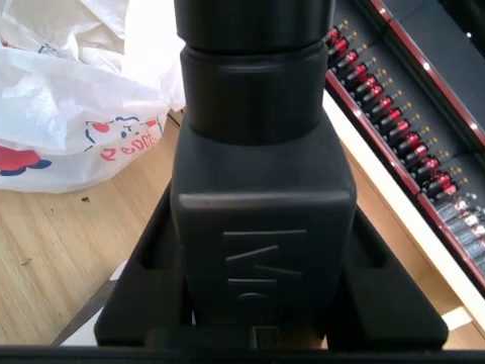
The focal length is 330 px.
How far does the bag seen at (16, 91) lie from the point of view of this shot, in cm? About 14.8 cm
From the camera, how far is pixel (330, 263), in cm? About 6.9 cm
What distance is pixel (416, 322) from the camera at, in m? About 0.068 m
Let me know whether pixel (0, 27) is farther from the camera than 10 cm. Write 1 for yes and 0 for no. 1
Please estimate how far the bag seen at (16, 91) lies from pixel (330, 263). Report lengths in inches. About 6.2 in
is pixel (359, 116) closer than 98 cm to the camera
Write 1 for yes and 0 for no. 0
